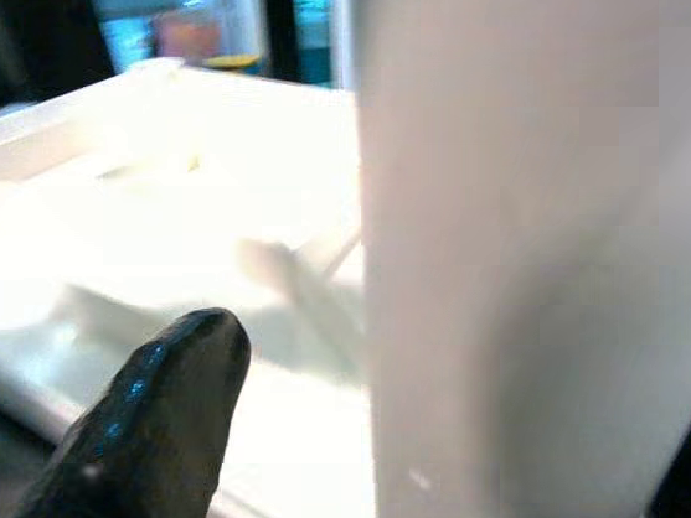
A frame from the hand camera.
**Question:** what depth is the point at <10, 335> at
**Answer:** about 20.2 cm

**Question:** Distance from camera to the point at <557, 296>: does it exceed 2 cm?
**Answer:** yes

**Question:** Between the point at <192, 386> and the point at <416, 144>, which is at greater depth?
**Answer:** the point at <192, 386>

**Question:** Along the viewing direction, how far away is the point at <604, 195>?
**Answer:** about 3.3 cm

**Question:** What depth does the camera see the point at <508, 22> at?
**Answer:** about 3.0 cm

